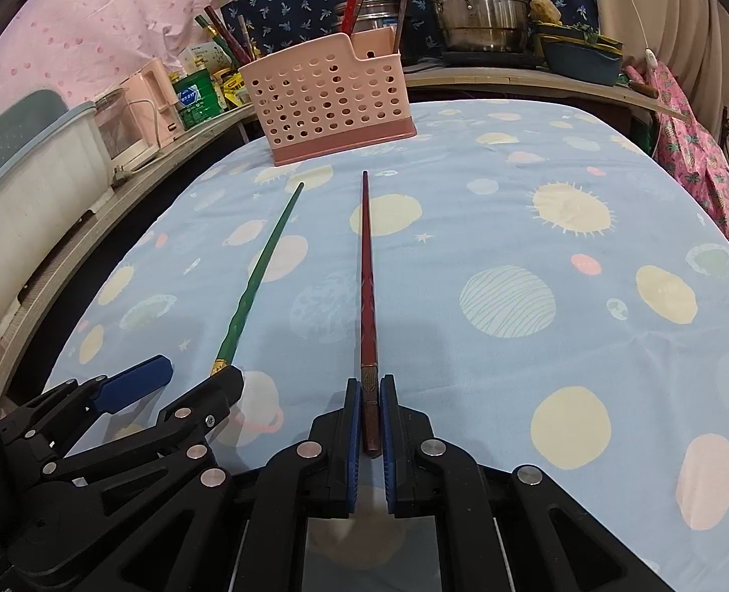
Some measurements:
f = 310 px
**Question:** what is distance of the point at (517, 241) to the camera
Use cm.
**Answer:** Approximately 17.1 centimeters.

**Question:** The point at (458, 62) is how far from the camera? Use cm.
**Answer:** I'd say 62.6 centimeters.

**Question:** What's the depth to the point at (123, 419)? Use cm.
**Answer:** About 14.9 centimeters.

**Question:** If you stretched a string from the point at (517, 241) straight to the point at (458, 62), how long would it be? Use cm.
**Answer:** Straight line: 76.0 centimeters.

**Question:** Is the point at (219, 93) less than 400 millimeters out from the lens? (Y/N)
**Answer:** N

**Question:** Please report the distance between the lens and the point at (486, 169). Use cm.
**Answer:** Close to 23.9 centimeters.

